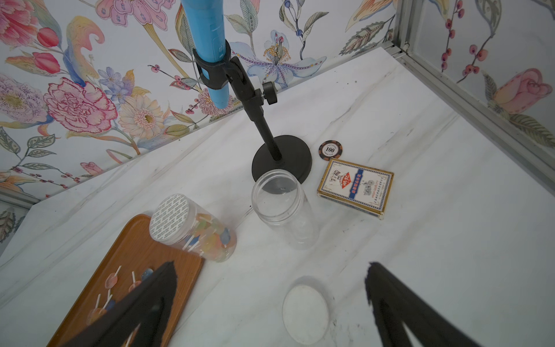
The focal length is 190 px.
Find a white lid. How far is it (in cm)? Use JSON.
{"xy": [304, 309], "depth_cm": 22.5}
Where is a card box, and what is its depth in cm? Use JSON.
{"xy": [355, 186], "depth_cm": 27.1}
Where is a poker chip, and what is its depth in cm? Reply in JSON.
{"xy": [330, 149], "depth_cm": 33.5}
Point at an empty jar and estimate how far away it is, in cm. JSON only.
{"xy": [285, 210], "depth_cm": 18.3}
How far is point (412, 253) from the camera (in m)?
0.225
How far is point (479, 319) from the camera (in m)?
0.183
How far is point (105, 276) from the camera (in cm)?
36.2
